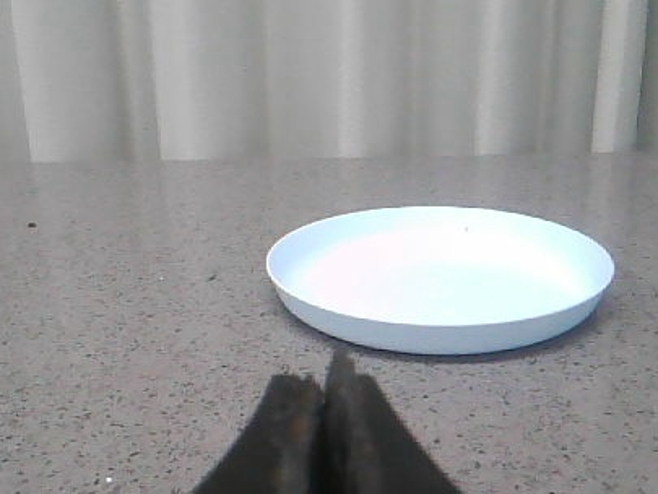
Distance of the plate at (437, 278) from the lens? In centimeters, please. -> 45.9 centimeters.
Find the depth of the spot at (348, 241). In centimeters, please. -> 49.9 centimeters.
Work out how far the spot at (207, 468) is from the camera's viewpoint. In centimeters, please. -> 28.6 centimeters.
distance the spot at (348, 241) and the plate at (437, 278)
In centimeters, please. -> 6.8 centimeters.
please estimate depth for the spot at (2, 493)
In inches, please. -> 10.9 inches.
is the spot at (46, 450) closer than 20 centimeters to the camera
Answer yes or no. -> No.
